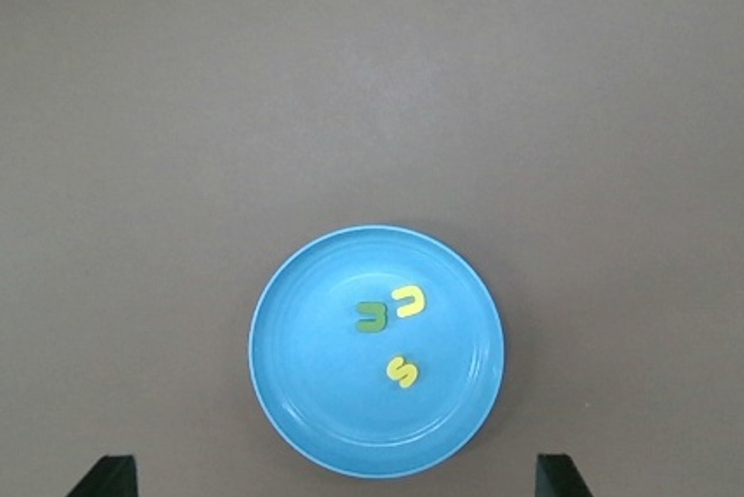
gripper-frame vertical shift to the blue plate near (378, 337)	down by 2.7in
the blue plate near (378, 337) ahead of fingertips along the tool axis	14.6in
